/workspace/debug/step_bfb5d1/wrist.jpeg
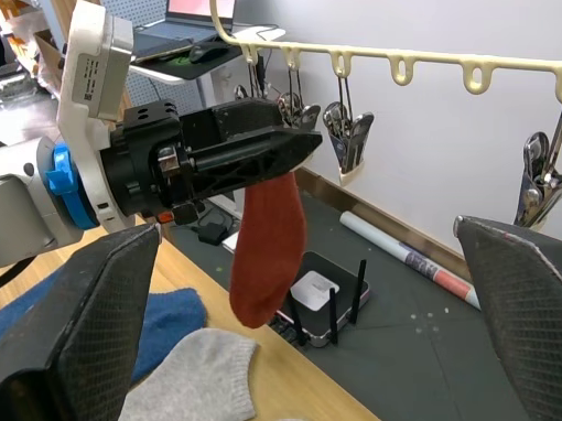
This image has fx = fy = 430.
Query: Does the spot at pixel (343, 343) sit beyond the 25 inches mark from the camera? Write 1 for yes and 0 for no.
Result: 1
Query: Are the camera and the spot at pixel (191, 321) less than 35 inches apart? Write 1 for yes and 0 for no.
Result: 1
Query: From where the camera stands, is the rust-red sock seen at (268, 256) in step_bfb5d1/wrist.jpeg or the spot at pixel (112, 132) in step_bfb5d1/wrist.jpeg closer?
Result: the spot at pixel (112, 132) in step_bfb5d1/wrist.jpeg
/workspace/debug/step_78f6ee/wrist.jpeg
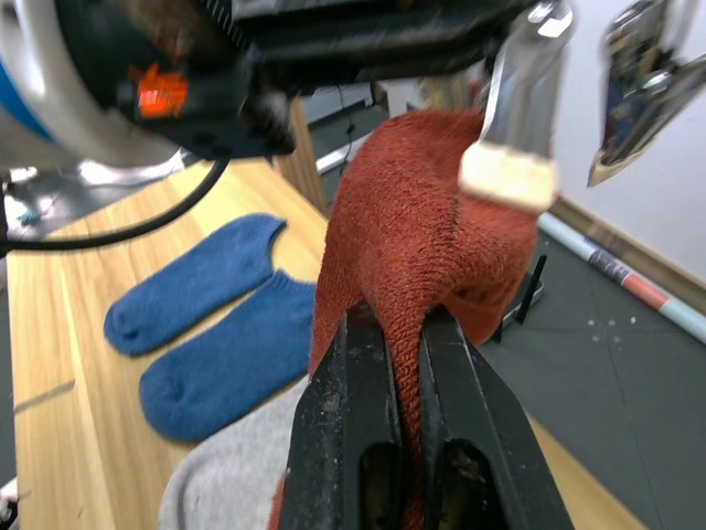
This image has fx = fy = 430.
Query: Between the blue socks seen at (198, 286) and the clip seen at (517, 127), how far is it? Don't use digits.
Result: fourteen inches
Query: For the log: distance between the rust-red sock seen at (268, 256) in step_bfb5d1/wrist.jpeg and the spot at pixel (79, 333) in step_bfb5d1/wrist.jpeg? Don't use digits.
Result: ten inches
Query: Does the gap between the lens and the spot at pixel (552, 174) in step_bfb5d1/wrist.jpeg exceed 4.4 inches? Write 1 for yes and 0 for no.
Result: 1
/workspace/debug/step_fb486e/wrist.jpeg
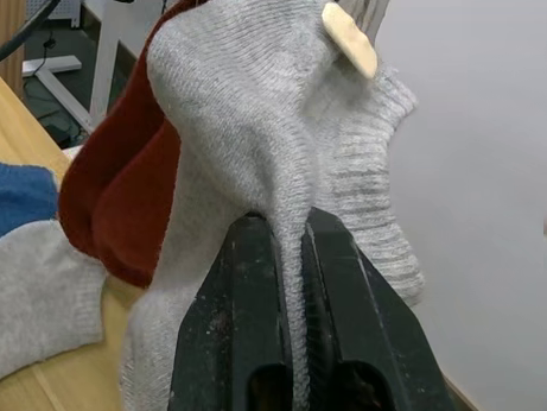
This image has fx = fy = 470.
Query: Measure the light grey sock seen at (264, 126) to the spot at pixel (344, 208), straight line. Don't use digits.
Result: one inch
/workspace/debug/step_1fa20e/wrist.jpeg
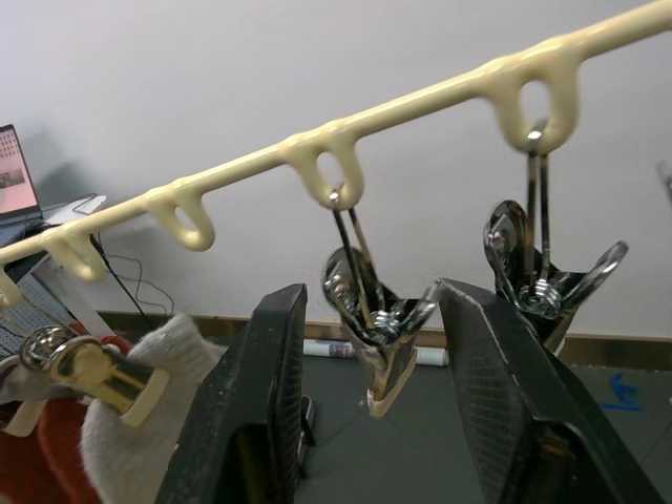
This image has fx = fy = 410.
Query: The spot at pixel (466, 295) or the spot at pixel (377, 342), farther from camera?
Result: the spot at pixel (377, 342)
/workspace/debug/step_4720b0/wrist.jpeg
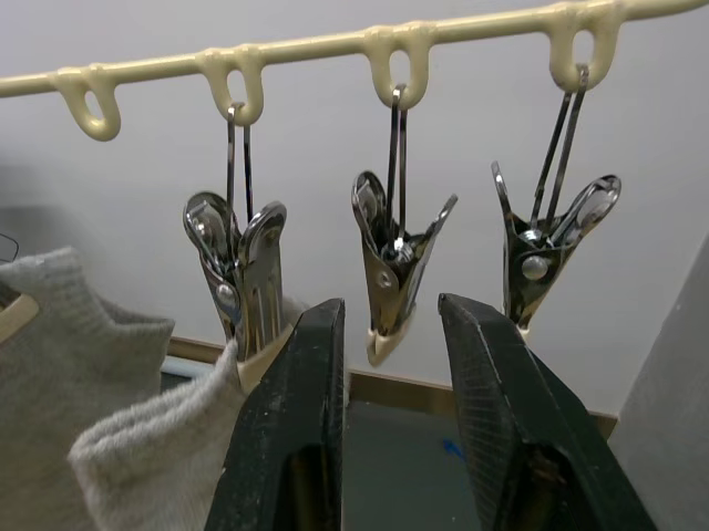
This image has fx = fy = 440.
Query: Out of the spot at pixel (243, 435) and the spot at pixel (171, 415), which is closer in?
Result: the spot at pixel (243, 435)
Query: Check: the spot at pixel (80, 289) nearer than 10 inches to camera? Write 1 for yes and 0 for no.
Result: 1
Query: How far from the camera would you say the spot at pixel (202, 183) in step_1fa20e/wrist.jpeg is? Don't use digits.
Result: four inches
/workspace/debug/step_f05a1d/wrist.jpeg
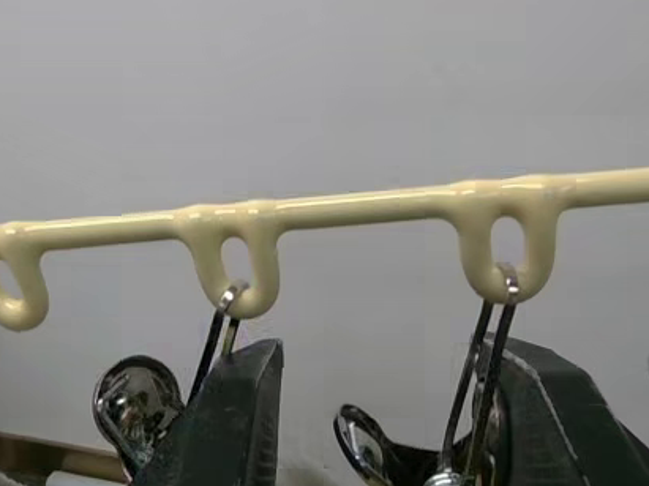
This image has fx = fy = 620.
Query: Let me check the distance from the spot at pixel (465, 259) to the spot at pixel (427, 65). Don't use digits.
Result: twenty-six inches
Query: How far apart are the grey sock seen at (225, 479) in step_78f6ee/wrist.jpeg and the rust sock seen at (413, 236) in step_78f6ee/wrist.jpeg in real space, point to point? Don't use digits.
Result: ten inches
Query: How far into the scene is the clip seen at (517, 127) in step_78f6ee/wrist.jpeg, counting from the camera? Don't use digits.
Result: three inches
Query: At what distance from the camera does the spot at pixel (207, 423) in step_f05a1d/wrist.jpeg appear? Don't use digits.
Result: three inches
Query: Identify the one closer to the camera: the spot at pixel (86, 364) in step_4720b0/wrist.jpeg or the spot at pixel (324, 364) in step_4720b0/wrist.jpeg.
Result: the spot at pixel (324, 364) in step_4720b0/wrist.jpeg
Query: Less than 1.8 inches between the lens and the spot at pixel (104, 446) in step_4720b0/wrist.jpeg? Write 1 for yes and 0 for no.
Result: 0
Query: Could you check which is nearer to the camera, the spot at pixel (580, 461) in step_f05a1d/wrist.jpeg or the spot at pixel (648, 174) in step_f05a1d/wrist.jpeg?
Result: the spot at pixel (580, 461) in step_f05a1d/wrist.jpeg
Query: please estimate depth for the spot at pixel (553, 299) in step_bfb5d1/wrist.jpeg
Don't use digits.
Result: three inches
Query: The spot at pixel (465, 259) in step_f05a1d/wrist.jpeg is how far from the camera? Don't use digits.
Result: four inches
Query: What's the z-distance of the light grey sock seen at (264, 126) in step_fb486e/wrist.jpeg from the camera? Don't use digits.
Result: four inches
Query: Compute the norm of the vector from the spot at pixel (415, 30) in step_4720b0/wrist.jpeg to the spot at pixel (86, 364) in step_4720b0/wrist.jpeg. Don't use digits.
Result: seven inches
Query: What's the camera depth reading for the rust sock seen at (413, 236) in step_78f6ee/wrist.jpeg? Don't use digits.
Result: three inches
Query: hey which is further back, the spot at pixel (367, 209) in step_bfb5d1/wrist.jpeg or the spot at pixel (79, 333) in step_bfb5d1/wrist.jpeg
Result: the spot at pixel (367, 209) in step_bfb5d1/wrist.jpeg
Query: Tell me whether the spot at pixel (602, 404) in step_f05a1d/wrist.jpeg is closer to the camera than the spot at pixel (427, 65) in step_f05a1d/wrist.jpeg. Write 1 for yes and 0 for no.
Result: 1
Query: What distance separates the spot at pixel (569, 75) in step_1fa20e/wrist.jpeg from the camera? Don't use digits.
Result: three inches
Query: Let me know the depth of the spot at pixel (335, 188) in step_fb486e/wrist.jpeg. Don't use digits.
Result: four inches
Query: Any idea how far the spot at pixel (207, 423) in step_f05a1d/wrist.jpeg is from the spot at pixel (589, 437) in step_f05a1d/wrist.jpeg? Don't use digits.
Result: two inches
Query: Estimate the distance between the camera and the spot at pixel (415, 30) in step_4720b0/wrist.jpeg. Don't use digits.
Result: five inches
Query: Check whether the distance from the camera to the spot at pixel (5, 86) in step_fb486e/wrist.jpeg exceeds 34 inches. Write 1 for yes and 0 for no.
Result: 0
